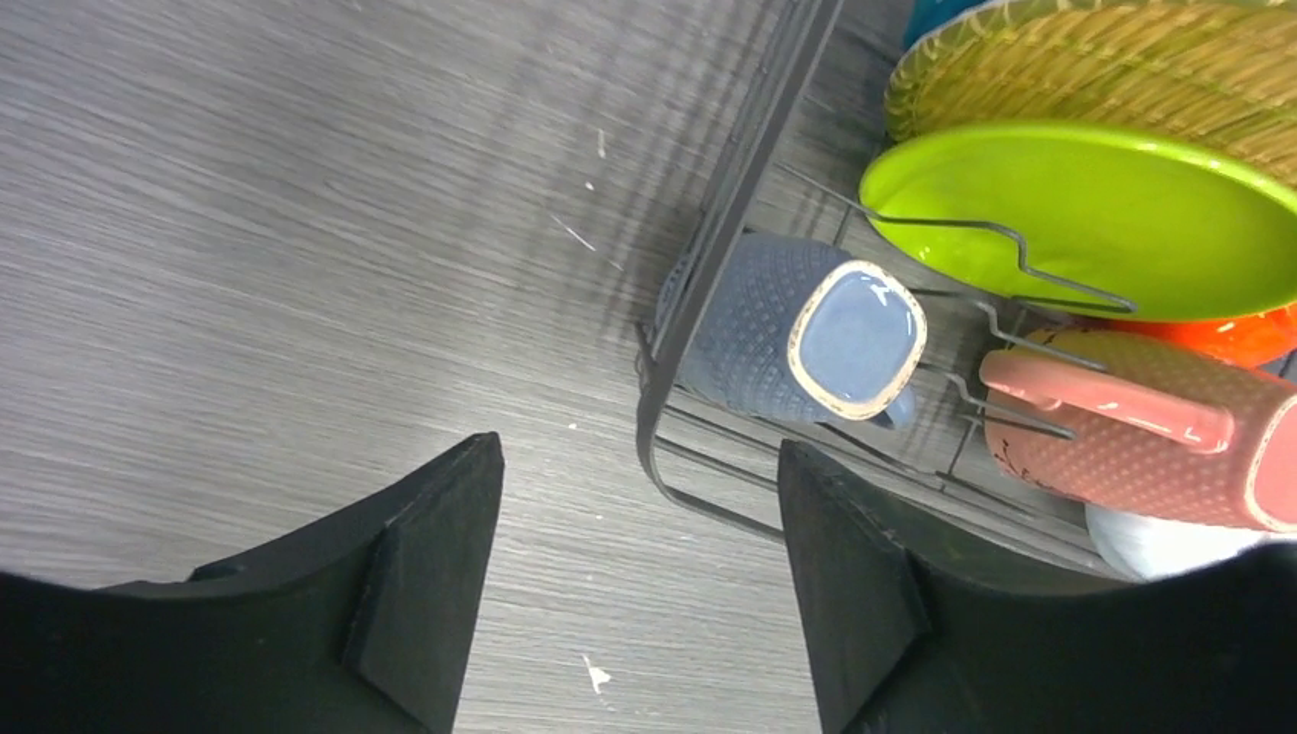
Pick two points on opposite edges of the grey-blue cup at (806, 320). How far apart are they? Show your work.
Actual size ~ 5.5 cm
Edges: (792, 422), (817, 241)
Size in the image = sqrt((817 - 792)**2 + (422 - 241)**2) = 183 px
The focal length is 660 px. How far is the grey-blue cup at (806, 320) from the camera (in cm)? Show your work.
Depth = focal length * actual size / size in the image = 660 * 5.5 / 183 = 19.8 cm
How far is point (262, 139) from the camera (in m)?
0.24
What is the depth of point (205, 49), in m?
0.23
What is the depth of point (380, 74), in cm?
24.4
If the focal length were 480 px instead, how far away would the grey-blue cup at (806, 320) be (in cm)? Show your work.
Depth = focal length * actual size / size in the image = 480 * 5.5 / 183 = 14.4 cm
